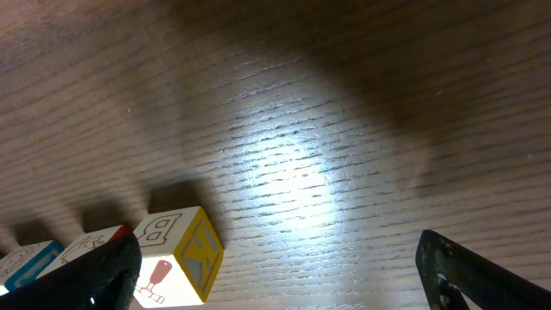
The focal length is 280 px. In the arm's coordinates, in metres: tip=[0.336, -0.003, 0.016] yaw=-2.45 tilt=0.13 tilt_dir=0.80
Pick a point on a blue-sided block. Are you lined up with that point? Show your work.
Blue-sided block: at (26, 262)
Where the gripper would land: (281, 206)
Gap right in the image ~ -0.130 m
Gap up in the image ~ -0.041 m
Image right, in the arm's axes = (cos(yaw), sin(yaw)) = (cos(-2.45), sin(-2.45)) = (-0.770, -0.638)
Image up, in the arm's axes = (-sin(yaw), cos(yaw)) = (0.638, -0.770)
Move = gap right * image right + gap up * image up = -0.130 * (-0.770, -0.638) + (-0.041) * (0.638, -0.770) = (0.074, 0.115) m
New position = tip + move = (0.336, -0.003) + (0.074, 0.115) = (0.410, 0.112) m
Distance to move = sqrt(0.074**2 + 0.115**2) = 0.137 m
Lined up (within 0.02 m)? 0.137 >= 0.02, so no
